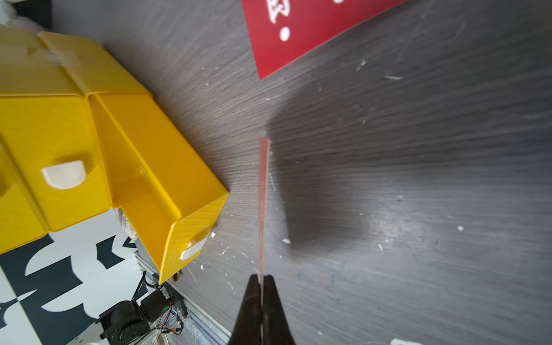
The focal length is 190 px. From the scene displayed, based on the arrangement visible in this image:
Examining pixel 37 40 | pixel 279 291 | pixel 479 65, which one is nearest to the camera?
pixel 479 65

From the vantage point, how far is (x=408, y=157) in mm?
105

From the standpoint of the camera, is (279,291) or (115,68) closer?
(279,291)

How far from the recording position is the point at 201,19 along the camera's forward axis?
17.4cm

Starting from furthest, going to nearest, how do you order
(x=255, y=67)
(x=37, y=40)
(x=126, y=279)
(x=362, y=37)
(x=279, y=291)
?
(x=126, y=279) → (x=37, y=40) → (x=279, y=291) → (x=255, y=67) → (x=362, y=37)

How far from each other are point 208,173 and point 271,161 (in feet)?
0.311

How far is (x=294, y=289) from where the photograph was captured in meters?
0.201

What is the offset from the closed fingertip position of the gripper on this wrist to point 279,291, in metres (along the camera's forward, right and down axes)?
(0.124, 0.015, 0.074)

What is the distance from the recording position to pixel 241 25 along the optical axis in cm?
14.9

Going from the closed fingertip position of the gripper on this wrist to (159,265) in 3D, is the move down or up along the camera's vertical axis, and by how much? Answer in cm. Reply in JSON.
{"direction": "down", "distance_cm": 8.2}

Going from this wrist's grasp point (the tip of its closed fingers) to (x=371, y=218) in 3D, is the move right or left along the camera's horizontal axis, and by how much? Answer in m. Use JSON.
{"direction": "right", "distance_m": 0.069}

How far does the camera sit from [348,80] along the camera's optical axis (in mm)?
113

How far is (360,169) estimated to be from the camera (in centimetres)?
12.3

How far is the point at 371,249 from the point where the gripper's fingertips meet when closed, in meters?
0.082

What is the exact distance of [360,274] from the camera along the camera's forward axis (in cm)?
14.5

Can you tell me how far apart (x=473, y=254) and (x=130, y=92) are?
1.152 feet

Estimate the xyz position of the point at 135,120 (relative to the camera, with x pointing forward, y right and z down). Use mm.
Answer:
(231, -155, -60)

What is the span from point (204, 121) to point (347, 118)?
156 millimetres

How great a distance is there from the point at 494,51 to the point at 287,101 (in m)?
0.100

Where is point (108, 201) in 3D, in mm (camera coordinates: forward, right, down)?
(302, -246, 39)

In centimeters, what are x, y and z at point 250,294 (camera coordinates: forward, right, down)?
(7.8, -0.6, 4.5)

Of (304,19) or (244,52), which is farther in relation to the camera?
(244,52)

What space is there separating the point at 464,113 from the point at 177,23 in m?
0.243

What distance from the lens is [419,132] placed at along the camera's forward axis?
3.89 inches

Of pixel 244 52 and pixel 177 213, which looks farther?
pixel 177 213

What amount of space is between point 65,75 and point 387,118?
338 millimetres

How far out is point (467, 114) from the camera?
0.283 ft
